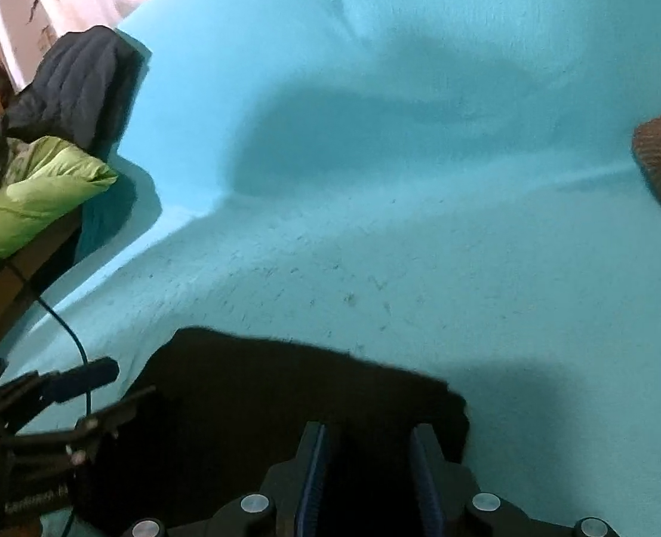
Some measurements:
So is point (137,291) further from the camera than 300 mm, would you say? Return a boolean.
True
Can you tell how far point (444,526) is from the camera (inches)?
About 2.5 in
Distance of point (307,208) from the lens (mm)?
About 495 mm
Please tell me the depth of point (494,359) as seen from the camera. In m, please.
About 0.212 m
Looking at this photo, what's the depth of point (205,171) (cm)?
About 61.9 cm
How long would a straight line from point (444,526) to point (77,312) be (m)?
About 0.590 m
